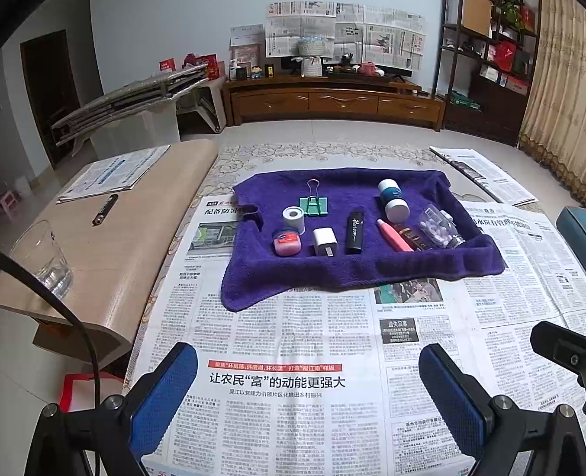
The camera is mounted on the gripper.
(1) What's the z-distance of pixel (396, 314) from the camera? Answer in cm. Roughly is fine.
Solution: Its depth is about 27 centimetres.
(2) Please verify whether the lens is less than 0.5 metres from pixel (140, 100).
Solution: no
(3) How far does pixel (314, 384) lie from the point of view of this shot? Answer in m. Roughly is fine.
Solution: Its depth is about 0.22 metres.
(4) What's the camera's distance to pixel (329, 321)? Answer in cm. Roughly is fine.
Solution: About 27 centimetres from the camera.
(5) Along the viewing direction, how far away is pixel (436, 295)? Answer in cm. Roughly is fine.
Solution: Somewhere near 29 centimetres.
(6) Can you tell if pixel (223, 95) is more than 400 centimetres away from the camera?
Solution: no
